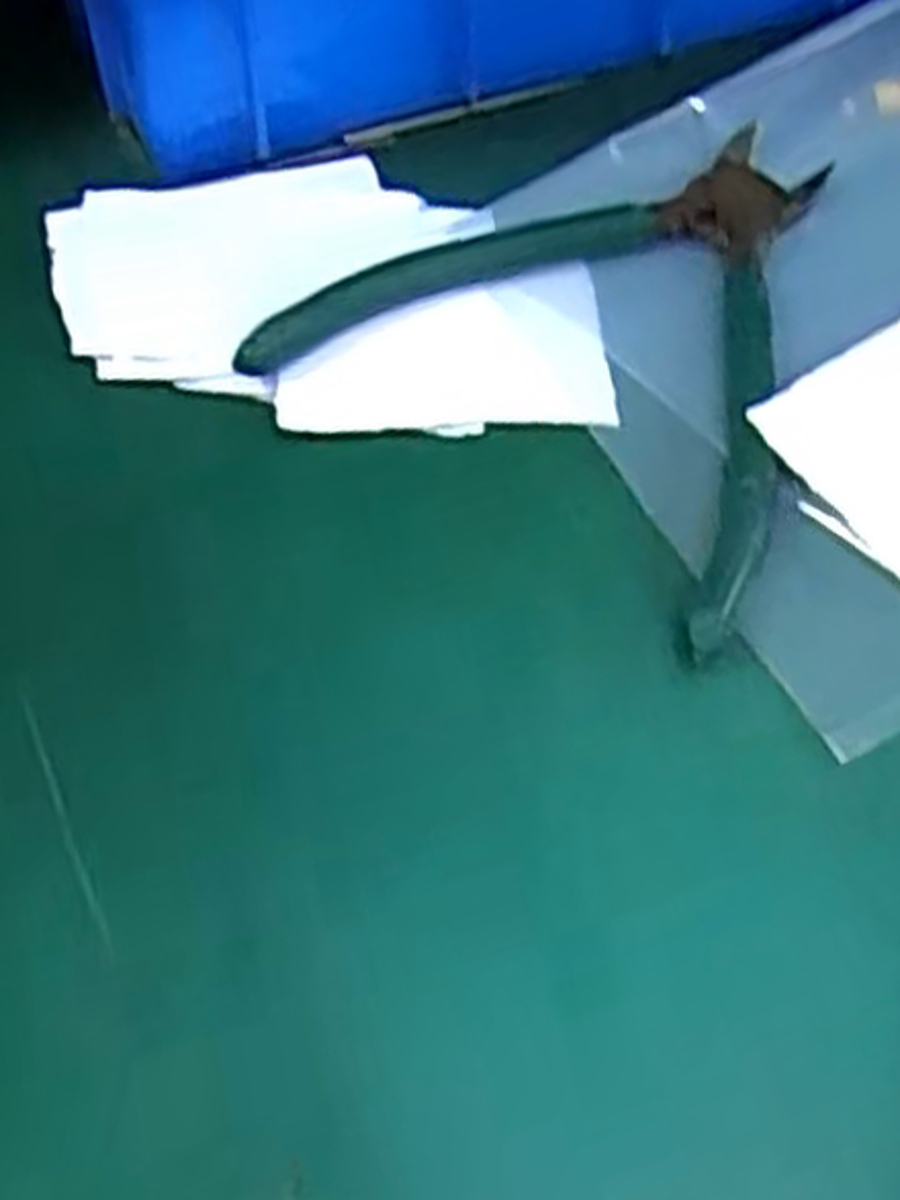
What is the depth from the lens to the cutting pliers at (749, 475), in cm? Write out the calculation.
Opposite edges: (245, 339), (725, 645)
Physical size across the view ≈ 12.8 cm
Size in pixels = √((725 - 245)² + (645 - 339)²) = 569 px
Focal length ≈ 1540 px
Distance from the camera = focal length × physical size / size in pixels = 1540 × 12.8 / 569 = 34.6 cm
